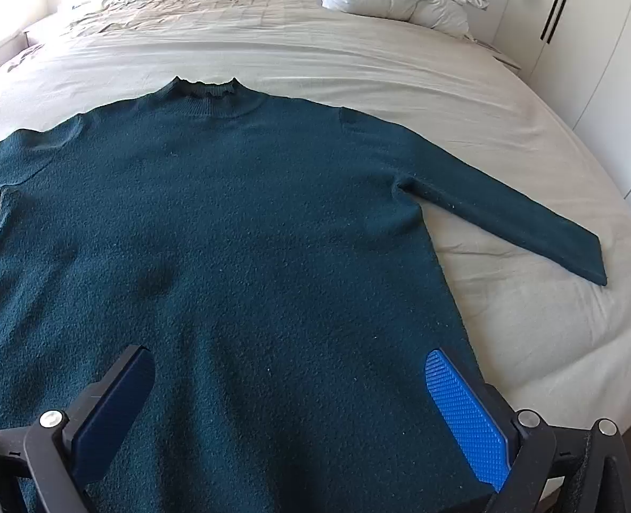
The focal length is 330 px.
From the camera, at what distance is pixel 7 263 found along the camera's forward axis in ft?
0.778

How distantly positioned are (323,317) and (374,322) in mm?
45

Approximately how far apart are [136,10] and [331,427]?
1.622m

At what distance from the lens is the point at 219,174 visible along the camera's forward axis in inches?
14.92

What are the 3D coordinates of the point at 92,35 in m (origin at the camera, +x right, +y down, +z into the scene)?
(-0.729, -0.749, 0.735)

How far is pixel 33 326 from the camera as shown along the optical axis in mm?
212

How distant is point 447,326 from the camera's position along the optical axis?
0.920 ft

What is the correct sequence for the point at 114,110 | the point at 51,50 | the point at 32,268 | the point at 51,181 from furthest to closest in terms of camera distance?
the point at 51,50, the point at 114,110, the point at 51,181, the point at 32,268

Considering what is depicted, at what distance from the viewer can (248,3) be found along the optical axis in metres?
1.113

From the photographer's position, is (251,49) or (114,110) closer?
(114,110)

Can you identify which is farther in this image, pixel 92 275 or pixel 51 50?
pixel 51 50

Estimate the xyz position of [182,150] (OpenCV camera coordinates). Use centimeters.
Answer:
(-17.5, -14.2, 40.2)

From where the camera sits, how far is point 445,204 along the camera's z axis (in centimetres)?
39.7

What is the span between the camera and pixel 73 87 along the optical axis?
49.2 centimetres

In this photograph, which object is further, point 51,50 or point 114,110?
point 51,50

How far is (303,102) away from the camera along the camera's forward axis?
50.5 cm

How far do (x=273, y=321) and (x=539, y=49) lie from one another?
7.498 feet

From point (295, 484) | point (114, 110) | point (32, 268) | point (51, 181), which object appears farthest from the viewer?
point (114, 110)

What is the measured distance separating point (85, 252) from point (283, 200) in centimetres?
22.1

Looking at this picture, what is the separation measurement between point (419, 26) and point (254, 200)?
1316 millimetres

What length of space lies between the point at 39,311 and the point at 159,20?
3.701 ft

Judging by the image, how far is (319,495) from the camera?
186mm

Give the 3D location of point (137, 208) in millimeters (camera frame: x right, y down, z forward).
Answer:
(-195, -54, 326)
